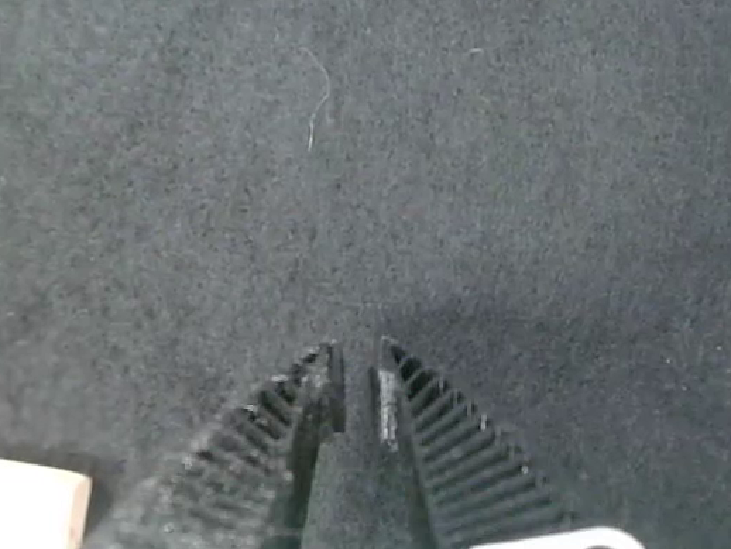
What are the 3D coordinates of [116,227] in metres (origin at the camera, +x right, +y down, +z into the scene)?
(-0.054, -0.010, 0.142)

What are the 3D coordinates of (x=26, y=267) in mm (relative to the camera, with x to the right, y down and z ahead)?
(-73, -2, 142)

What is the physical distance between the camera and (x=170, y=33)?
14.4 cm

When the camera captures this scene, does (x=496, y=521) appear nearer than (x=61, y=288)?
Yes

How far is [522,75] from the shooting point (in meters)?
0.144

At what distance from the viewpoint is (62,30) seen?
0.143 meters

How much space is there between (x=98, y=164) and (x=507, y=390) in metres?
0.103

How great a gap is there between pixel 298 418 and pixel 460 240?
0.059m

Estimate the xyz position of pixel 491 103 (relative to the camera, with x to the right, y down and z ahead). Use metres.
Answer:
(0.028, -0.038, 0.143)

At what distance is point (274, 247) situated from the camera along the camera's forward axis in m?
0.142

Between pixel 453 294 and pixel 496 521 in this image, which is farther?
pixel 453 294

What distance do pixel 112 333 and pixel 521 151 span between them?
3.88 inches

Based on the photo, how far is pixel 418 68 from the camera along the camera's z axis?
144 millimetres

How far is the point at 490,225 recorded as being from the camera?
14.2cm

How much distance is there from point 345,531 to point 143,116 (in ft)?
0.331

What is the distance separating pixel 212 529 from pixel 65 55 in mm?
110

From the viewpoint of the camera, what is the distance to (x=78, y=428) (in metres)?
0.141

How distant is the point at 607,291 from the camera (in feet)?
0.467

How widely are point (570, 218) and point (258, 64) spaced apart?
7.8cm

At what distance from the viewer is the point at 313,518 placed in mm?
141
